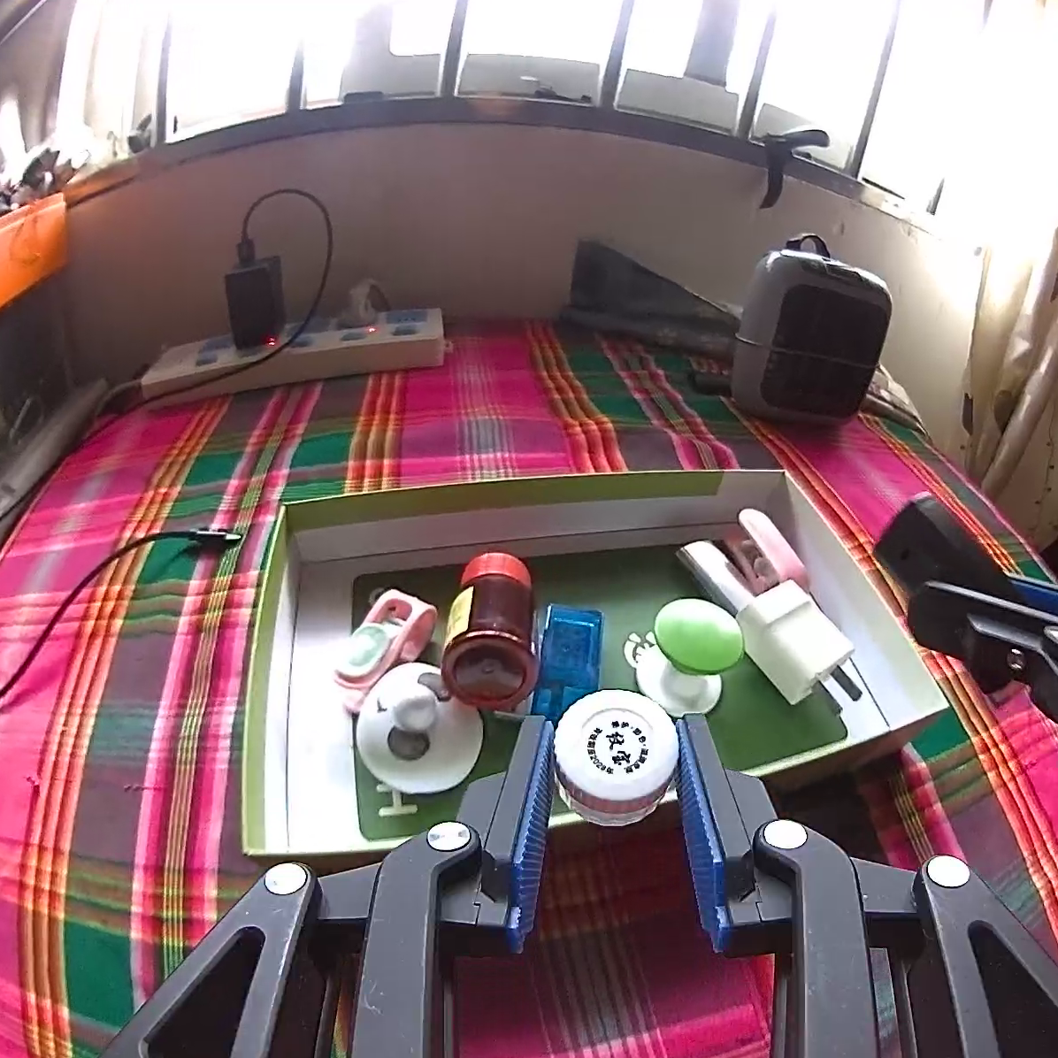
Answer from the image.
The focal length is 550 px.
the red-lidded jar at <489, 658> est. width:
2.8cm
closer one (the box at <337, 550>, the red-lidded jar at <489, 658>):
the red-lidded jar
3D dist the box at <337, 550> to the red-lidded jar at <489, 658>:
10.8cm
